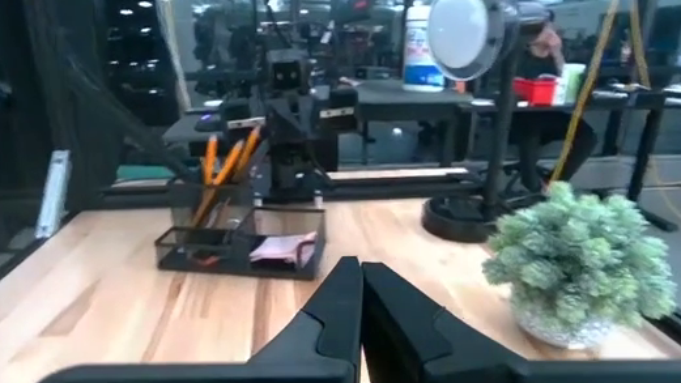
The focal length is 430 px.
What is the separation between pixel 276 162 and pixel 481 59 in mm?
375

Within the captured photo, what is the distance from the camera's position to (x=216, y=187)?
21.26 inches

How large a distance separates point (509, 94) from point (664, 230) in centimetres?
284.2

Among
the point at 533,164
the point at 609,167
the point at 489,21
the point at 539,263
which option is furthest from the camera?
the point at 609,167

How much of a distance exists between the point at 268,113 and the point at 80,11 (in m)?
0.394

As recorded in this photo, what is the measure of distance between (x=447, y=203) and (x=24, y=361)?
0.571m

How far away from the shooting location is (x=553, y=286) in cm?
35.2

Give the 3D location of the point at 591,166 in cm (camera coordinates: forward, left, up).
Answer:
(384.4, -223.4, 22.0)

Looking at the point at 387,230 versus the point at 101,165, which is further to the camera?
the point at 101,165

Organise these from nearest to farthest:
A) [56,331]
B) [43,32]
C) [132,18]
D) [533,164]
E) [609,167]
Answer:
[56,331], [43,32], [533,164], [132,18], [609,167]

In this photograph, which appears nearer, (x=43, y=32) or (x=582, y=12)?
(x=43, y=32)

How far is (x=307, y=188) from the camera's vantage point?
0.761 m

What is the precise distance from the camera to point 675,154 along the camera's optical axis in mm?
3847

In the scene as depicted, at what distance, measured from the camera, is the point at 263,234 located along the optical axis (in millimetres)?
618

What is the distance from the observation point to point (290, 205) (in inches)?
29.41

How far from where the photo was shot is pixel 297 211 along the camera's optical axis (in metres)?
0.599

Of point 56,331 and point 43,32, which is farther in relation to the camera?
point 43,32

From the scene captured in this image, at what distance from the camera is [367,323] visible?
88mm

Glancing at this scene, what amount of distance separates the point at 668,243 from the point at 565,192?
283.3 cm

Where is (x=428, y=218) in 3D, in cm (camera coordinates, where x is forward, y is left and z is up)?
(65.6, -13.4, -4.2)

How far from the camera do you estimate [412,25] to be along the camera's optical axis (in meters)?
1.117

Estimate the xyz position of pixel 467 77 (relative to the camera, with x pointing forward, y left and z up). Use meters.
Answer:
(0.542, -0.160, 0.143)

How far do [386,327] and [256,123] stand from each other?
51.5 cm
